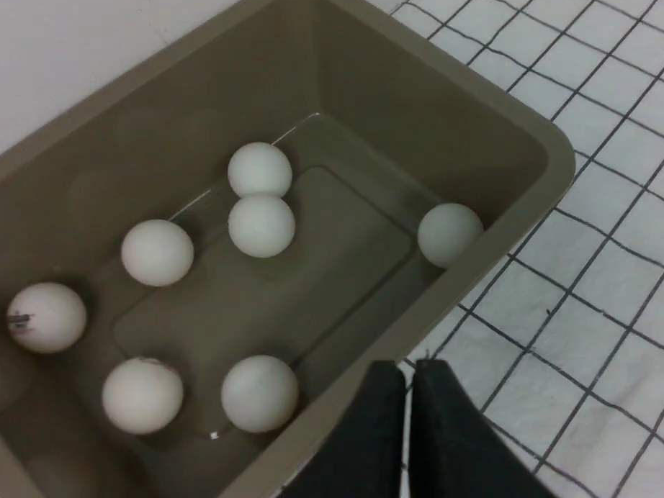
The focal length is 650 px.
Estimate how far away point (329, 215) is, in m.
0.425
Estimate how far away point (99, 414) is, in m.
0.359
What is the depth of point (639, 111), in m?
0.466
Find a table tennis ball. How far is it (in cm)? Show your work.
Position in the image: (260, 394)
Edges: (222, 402), (297, 385)
Span in the image = √((297 - 222)² + (402 - 385)²) = 77 px
Actual span ≈ 4.0 cm
Distance from the camera = focal length × actual span / span in the image = 650 × 4.0 / 77 = 33.8 cm
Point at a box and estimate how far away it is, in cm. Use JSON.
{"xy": [301, 74], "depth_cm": 44.4}
